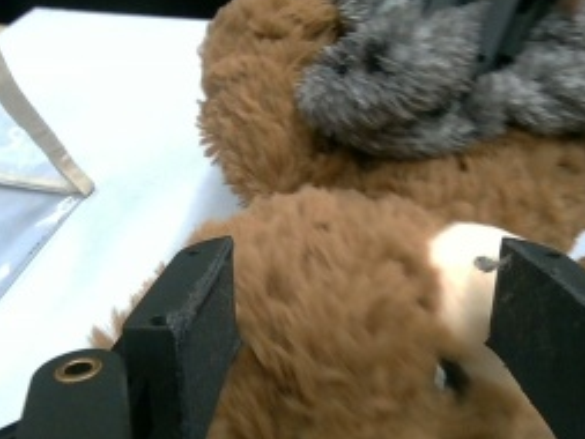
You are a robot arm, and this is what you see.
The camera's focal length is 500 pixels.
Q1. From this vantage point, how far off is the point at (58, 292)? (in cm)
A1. 25.2

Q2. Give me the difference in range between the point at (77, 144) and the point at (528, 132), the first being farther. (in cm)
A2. 17.3

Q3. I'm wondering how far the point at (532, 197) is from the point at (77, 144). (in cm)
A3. 28.8

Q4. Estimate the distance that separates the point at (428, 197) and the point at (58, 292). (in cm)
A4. 18.7

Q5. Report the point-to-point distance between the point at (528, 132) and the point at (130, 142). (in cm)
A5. 25.7

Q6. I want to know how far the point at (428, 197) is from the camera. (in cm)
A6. 16.6

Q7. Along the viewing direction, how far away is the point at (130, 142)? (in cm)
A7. 34.2

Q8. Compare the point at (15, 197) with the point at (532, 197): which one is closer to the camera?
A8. point at (532, 197)

